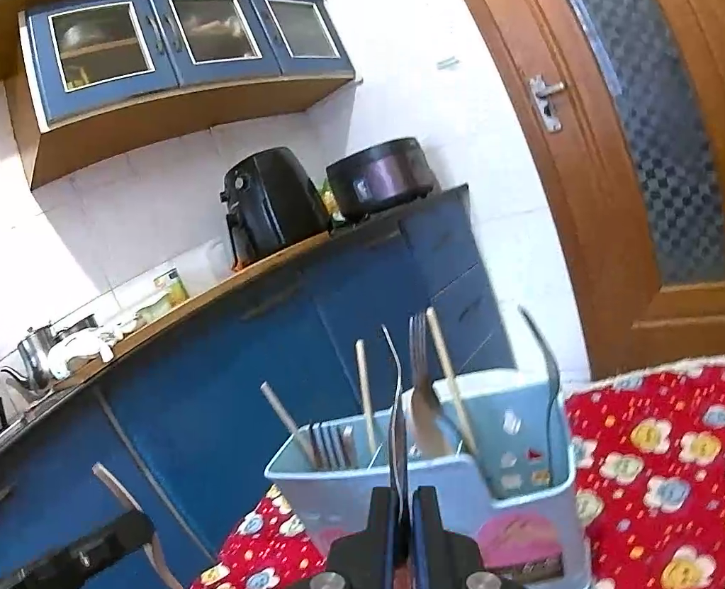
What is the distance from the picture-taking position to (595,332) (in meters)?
1.31

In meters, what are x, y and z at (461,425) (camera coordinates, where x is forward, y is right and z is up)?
(0.255, 0.061, -0.080)

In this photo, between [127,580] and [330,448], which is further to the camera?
[127,580]

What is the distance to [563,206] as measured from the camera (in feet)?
4.05

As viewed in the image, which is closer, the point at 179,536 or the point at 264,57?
the point at 179,536

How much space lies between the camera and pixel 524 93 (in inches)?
45.94

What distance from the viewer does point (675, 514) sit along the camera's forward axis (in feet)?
0.74

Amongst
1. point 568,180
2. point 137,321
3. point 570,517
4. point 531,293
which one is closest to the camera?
point 570,517

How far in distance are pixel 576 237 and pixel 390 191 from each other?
58.8 centimetres

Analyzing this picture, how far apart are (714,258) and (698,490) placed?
1.12m

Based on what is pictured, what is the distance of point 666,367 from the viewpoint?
374mm

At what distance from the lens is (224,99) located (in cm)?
117.8

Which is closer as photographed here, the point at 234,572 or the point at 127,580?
the point at 234,572

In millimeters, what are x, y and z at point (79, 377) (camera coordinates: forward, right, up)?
(537, -422, -97)

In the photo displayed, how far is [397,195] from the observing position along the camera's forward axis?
4.200 ft

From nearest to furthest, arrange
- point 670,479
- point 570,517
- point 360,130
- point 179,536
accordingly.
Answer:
1. point 570,517
2. point 670,479
3. point 179,536
4. point 360,130

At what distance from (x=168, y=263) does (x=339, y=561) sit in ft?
4.13

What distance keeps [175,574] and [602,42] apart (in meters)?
1.62

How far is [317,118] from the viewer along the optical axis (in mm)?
1674

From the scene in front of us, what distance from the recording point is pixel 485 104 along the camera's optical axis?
1.28m

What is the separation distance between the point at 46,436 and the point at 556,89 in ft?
4.68

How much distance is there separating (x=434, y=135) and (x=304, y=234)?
0.63 m

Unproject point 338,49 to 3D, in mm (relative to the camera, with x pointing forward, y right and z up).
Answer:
(1432, -105, 918)
